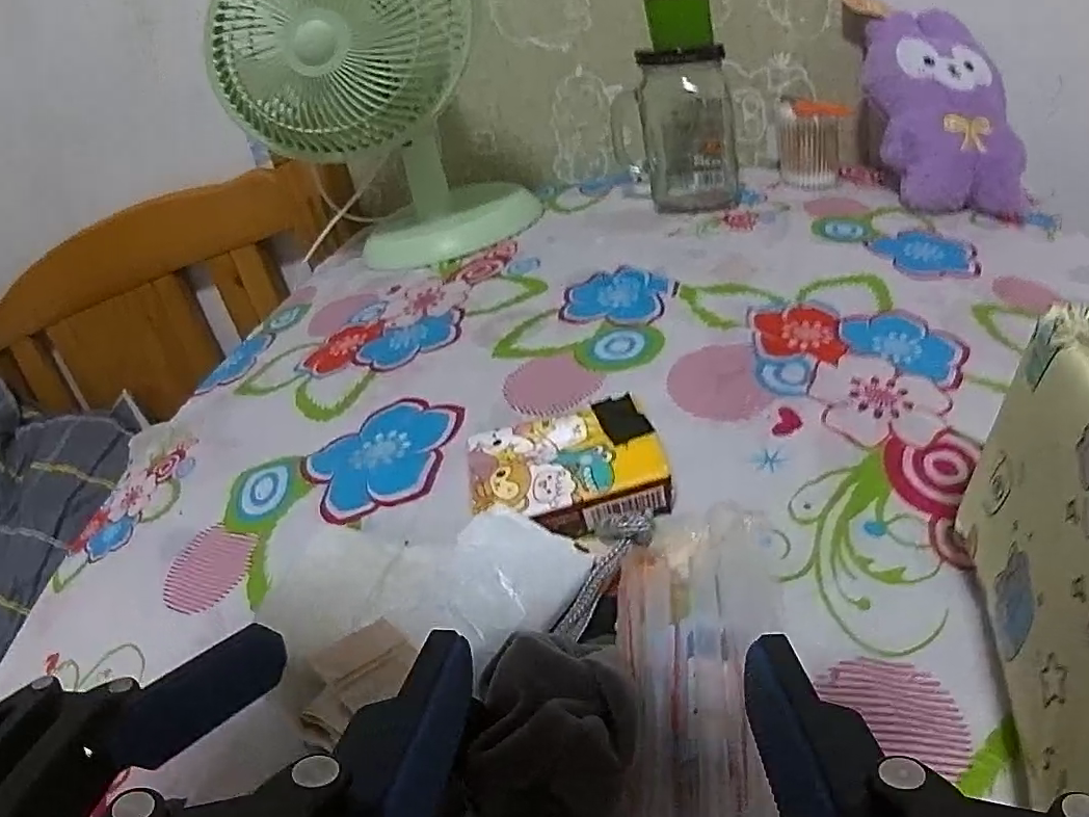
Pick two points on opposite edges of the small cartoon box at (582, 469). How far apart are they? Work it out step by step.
Physical size ≈ 7.2 cm
Edge pixels: (472, 499), (662, 448)
Size in pixels = √((662 − 472)² + (499 − 448)²) = 197 px
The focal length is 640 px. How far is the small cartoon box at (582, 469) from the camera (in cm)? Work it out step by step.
Distance = focal length × physical size ÷ size in pixels = 640 × 7.2 ÷ 197 = 23.4 cm
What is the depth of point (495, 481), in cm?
23.5
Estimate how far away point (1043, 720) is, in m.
0.12
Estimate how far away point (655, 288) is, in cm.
38.7
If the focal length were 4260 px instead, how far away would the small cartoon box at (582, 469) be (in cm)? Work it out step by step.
Distance = focal length × physical size ÷ size in pixels = 4260 × 7.2 ÷ 197 = 155.7 cm
